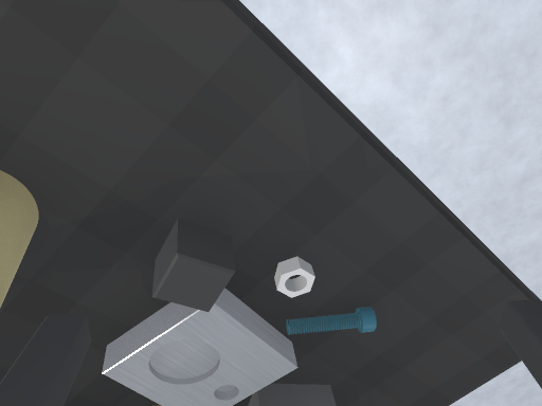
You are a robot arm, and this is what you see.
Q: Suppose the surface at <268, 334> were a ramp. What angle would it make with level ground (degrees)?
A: 90
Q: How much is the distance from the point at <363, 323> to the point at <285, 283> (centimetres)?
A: 4.7
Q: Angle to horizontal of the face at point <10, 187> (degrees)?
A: 90
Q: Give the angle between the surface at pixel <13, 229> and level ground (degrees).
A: 90
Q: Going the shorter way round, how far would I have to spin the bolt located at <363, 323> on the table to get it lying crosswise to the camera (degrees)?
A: 1
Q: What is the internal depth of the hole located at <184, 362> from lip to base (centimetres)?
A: 0.3
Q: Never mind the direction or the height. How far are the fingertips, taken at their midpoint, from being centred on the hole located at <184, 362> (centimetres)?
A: 10.3
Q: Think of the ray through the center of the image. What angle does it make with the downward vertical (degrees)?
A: 35
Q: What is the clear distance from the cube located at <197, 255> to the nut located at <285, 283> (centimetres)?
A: 2.7
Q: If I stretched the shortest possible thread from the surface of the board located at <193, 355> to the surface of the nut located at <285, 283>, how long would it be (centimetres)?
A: 2.1
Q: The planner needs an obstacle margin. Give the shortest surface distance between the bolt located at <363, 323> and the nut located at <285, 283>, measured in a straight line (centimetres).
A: 1.9
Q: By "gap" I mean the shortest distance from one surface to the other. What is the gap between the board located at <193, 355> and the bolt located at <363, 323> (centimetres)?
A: 0.6
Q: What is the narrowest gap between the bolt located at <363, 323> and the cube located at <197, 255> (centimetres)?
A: 4.9
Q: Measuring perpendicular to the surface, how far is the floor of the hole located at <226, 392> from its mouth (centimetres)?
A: 0.5
